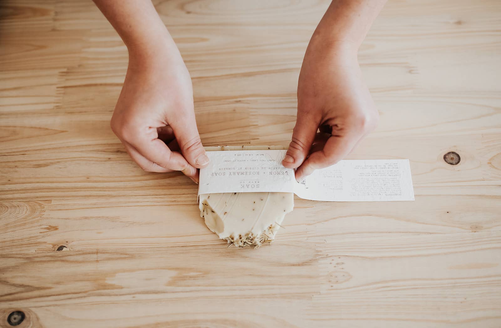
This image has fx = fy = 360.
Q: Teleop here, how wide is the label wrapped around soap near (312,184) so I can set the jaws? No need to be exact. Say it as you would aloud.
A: five centimetres
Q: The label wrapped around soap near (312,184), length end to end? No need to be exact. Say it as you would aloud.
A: nineteen centimetres
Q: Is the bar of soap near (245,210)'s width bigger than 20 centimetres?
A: no
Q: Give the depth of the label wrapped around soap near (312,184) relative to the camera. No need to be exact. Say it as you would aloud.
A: thirty-three centimetres
